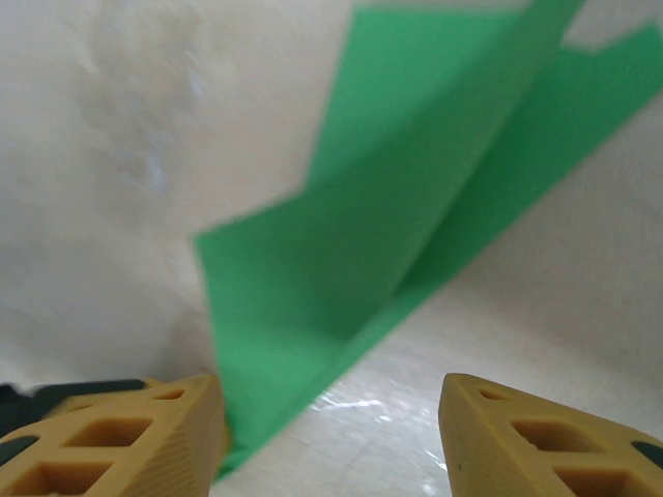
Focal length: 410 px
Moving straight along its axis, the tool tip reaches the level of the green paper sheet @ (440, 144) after 5.0 centimetres.
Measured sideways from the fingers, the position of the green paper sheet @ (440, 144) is 3.1 centimetres to the right.
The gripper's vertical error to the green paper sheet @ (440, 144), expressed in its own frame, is 4.6 centimetres up.
